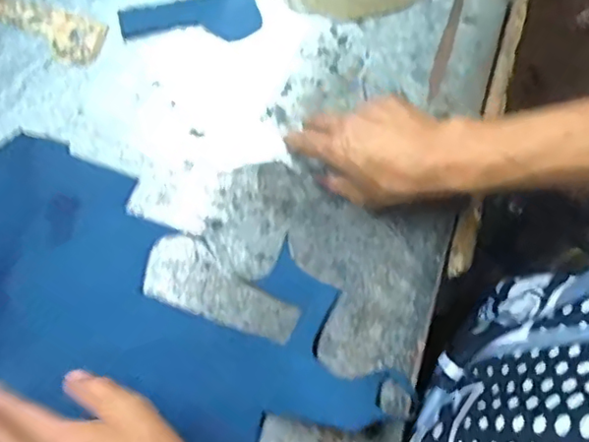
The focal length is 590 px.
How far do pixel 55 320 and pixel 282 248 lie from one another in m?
0.197

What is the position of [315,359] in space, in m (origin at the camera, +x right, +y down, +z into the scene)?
(0.017, 0.111, 0.474)

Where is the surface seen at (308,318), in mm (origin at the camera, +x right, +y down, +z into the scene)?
(11, 80, 489)

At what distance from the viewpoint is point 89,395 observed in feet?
1.275

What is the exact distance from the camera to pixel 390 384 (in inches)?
18.14

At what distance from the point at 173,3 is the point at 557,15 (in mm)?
1504

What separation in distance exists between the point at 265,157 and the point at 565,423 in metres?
0.353

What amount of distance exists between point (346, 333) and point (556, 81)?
1568mm

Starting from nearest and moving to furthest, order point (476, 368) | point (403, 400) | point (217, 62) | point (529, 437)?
point (529, 437), point (476, 368), point (403, 400), point (217, 62)

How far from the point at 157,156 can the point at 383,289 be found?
0.241 m

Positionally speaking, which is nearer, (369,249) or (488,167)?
(488,167)

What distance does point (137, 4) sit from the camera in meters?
0.615

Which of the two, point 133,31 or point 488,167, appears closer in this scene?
point 488,167

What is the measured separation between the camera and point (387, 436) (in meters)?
0.453

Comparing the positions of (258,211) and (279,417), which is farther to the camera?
(258,211)

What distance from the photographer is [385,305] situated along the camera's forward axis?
19.26 inches

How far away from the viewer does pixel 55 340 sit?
19.24 inches

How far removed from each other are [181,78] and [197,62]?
0.90 inches

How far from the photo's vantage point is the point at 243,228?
52.1 cm

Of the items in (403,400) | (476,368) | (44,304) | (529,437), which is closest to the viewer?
(529,437)

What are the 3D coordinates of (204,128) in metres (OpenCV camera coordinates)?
(-0.086, -0.088, 0.565)

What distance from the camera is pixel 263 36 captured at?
0.602 meters

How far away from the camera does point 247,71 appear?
1.917 ft
